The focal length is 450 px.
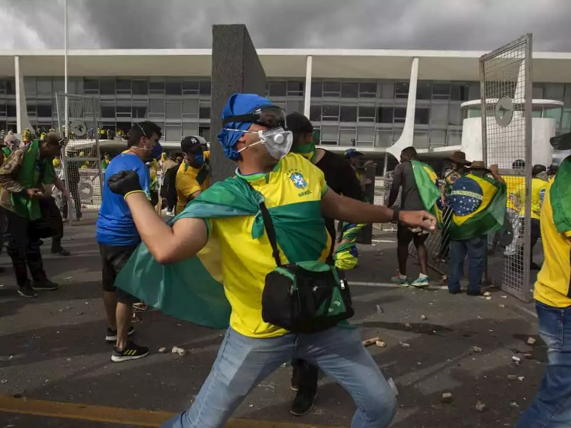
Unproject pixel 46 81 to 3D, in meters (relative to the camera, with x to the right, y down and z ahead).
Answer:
(-19.68, -10.88, 37.11)

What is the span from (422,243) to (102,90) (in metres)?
36.2

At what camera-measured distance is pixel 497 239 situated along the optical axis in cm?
931

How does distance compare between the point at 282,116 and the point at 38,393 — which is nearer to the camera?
the point at 282,116

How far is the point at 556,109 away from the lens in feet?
98.9

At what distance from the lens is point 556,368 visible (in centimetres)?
219

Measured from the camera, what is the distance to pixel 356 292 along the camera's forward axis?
6469 mm

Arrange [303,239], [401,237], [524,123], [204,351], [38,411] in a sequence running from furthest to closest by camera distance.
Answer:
[401,237]
[524,123]
[204,351]
[38,411]
[303,239]

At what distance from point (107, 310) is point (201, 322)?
2.41m

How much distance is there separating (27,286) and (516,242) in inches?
267

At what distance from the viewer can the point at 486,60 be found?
663 cm

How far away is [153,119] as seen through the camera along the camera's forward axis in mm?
37769

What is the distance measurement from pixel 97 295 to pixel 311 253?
481 cm

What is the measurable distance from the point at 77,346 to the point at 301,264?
134 inches

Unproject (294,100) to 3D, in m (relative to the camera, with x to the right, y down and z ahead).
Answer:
(0.68, -8.90, 35.35)

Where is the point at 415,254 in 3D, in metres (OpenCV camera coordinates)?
(2.61, 0.81, 9.10)

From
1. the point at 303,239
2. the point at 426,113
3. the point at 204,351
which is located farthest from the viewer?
the point at 426,113

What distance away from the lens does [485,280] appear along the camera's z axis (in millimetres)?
7157

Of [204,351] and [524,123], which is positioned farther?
[524,123]

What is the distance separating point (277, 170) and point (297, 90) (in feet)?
114

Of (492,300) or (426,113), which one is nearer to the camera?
(492,300)

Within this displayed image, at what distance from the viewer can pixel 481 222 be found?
622cm

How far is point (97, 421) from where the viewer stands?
3.05 metres
